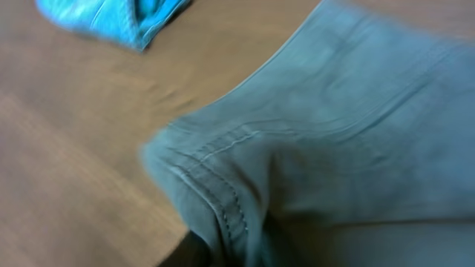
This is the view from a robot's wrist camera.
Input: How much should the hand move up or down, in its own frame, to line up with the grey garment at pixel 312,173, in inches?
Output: It's 1.7 inches down.
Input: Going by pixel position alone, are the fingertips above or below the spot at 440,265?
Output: In the 2D image, the fingertips are above the spot at 440,265.
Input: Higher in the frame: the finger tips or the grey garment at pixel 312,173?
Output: The grey garment at pixel 312,173 is higher in the frame.
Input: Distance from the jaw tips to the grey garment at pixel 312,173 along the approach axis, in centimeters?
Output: 9.8 centimeters or so.
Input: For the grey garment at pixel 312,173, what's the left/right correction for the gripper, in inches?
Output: Roughly 2.5 inches right.
